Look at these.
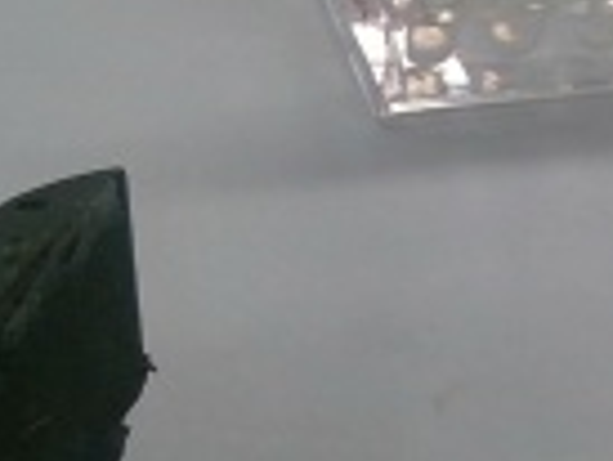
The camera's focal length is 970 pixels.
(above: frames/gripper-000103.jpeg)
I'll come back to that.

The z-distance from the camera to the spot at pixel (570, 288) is 8.2 in.
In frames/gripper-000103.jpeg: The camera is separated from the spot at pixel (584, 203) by 9.0 in.
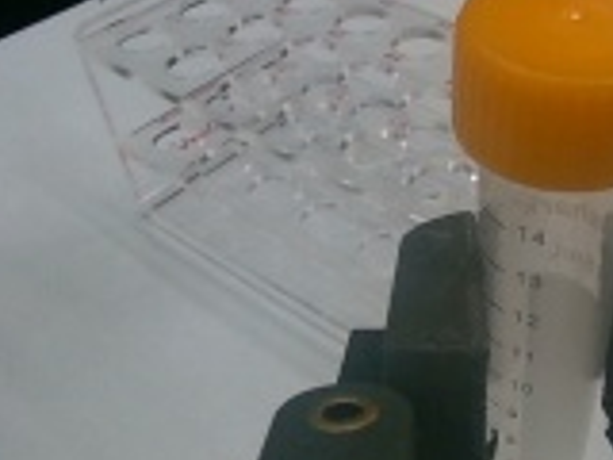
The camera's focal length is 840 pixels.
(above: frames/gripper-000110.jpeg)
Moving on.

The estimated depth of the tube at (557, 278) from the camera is 3.2 in.
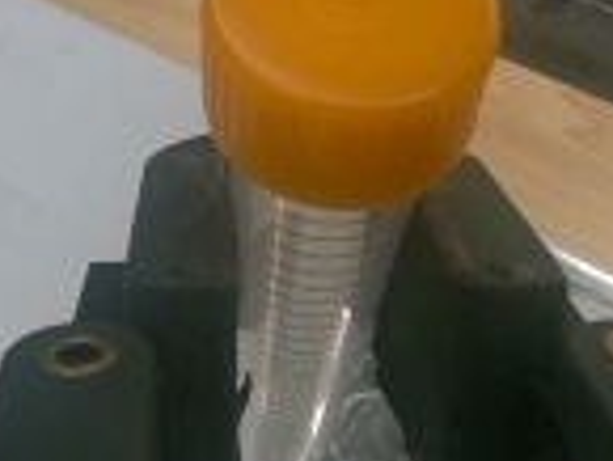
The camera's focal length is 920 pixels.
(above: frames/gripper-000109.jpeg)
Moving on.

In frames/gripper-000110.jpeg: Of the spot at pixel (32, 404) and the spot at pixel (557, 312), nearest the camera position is the spot at pixel (557, 312).
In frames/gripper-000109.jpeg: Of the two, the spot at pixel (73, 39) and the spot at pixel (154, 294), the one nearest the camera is the spot at pixel (154, 294).
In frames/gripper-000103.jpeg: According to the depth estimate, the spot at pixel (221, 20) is 10.9 in from the camera.
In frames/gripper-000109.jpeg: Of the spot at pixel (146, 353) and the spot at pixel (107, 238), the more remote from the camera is the spot at pixel (107, 238).
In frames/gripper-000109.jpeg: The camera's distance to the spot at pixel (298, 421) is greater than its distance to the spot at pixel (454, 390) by 1.1 in.
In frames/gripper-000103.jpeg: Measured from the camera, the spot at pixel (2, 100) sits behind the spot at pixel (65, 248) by 6.4 in.
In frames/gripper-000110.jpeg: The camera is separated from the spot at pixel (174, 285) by 11.7 in.
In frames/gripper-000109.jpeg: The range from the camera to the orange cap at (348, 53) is 2.2 in.
